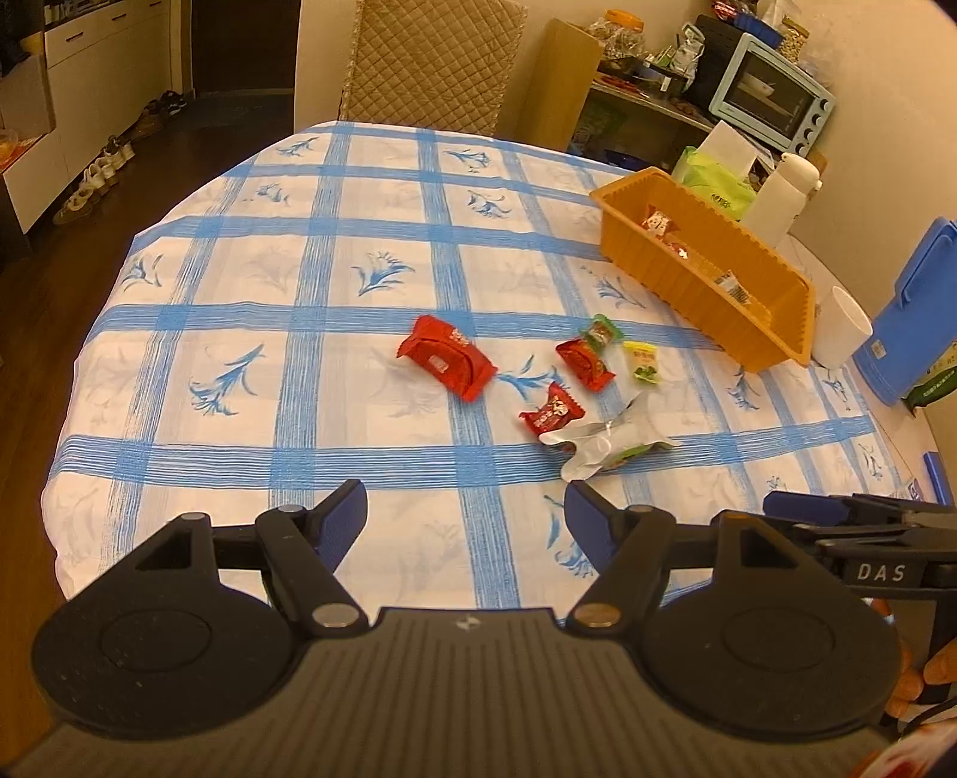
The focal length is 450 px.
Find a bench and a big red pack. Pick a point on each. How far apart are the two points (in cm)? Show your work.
Bench: at (180, 336), depth ~ 28.2 cm
Big red pack: at (446, 358), depth ~ 29.7 cm
Difference across the image ~ 20.1 cm
Depth difference = 29.7 - 28.2 = 1.5 cm
Straight-line distance = sqrt(difference across the image**2 + depth difference**2) = sqrt(20.1**2 + 1.5**2) = 20.2 cm
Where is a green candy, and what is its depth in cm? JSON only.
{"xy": [600, 331], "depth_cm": 35.6}
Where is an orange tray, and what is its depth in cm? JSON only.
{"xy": [772, 336], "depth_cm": 33.5}
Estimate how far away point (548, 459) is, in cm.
28.9
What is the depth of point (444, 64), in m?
0.94
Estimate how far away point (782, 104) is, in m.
0.92
